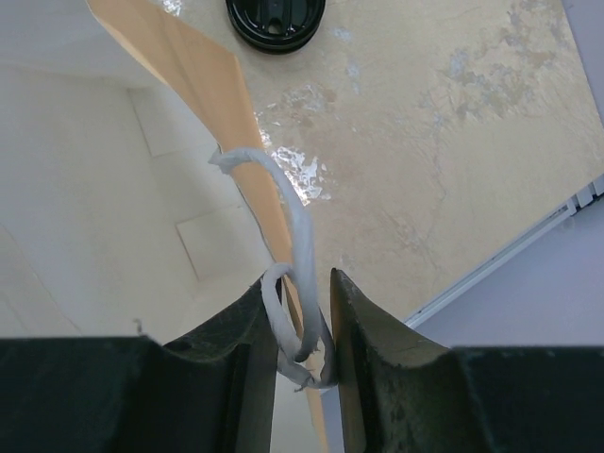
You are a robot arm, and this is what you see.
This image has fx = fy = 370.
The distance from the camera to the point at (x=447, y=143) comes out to 43.4 cm.
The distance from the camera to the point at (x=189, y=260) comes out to 40.2 cm.
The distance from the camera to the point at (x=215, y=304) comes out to 41.9 cm.
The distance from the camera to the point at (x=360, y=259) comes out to 44.5 cm.
